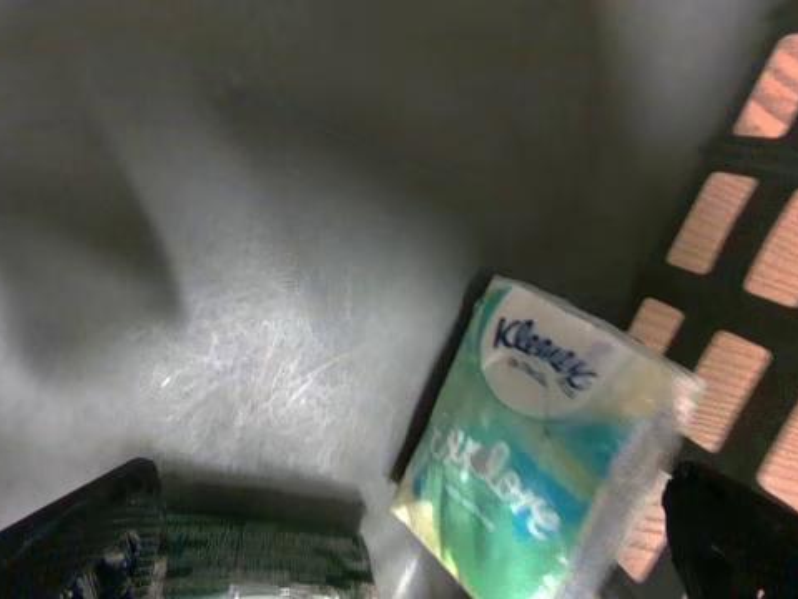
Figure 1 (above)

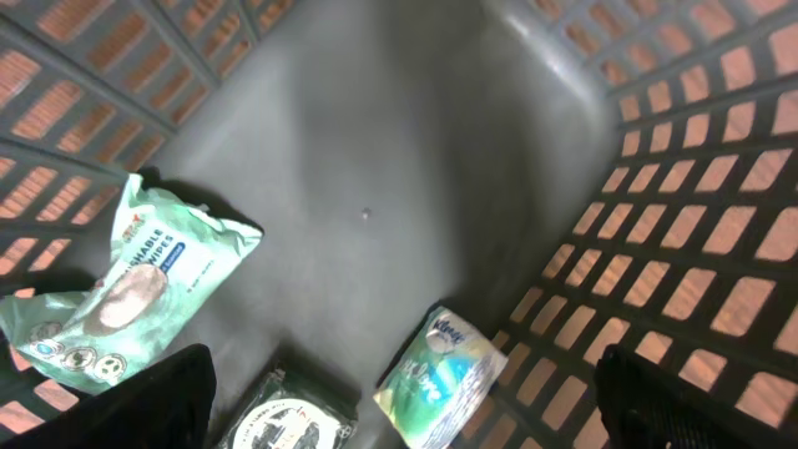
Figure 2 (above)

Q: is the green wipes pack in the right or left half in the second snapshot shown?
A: left
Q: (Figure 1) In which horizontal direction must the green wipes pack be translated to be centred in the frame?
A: left
